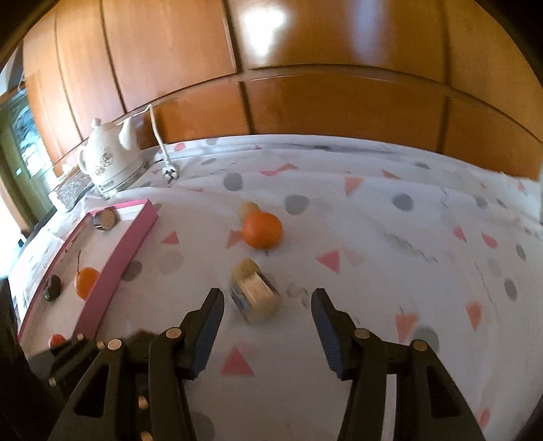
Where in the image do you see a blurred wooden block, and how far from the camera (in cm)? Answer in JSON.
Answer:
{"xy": [256, 300], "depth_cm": 14.2}

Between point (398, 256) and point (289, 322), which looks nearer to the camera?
point (289, 322)

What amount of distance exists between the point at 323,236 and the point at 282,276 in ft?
0.205

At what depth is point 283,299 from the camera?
0.171 metres

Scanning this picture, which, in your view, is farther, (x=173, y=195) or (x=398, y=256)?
(x=173, y=195)

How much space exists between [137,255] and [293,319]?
0.202 m

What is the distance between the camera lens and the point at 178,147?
41.9 centimetres

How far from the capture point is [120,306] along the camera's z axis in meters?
0.174

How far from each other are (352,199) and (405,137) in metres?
0.214

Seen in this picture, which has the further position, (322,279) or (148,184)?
(148,184)

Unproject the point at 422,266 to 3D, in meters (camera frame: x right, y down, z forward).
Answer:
(0.156, 0.030, 0.165)

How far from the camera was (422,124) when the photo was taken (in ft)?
0.860

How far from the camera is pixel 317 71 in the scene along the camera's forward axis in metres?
0.271

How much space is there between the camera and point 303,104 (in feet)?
1.068

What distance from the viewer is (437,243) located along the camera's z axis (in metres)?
0.178

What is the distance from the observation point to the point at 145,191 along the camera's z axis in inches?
12.42

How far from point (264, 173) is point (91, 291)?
0.255 m

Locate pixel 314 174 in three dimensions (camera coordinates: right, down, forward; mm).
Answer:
(60, -78, 255)
